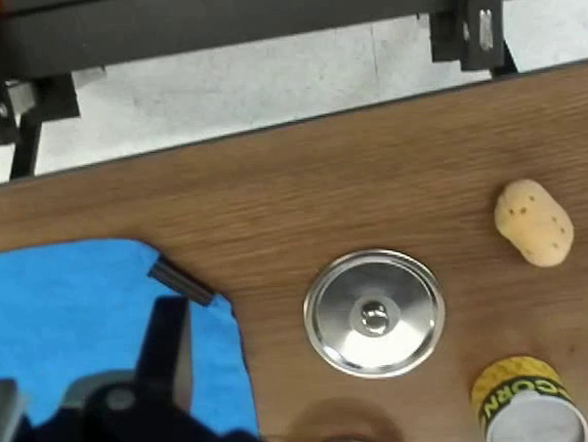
What's the z-distance of the round silvery metal lid at (374, 305) from the camera? Roughly is fine.
Answer: About 53 centimetres.
Could you tell me the width of the round silvery metal lid at (374, 305)? Roughly is fine.
Answer: It measures about 10 centimetres.
